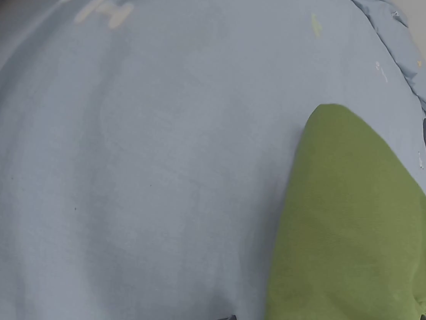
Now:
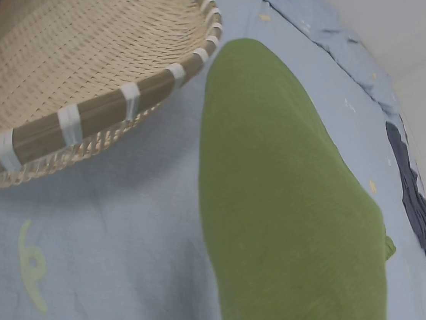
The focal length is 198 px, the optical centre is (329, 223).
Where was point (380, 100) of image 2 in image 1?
[421, 95]
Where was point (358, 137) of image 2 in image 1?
[385, 108]
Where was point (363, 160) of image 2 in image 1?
[386, 137]
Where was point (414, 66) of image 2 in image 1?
out of view
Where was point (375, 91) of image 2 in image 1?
[417, 81]
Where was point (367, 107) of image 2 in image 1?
[404, 92]
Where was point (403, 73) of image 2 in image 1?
out of view
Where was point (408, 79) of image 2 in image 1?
out of view
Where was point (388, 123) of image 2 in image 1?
out of view
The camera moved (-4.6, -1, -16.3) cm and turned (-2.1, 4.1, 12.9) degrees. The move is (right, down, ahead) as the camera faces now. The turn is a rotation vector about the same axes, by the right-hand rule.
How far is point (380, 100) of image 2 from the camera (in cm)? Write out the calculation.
In image 1: (421, 95)
Lens distortion: too large to triangulate
Depth by eye ≈ 77.3 cm
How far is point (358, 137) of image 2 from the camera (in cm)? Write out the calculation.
In image 1: (385, 108)
Lens distortion: too large to triangulate
Depth by eye ≈ 46.3 cm
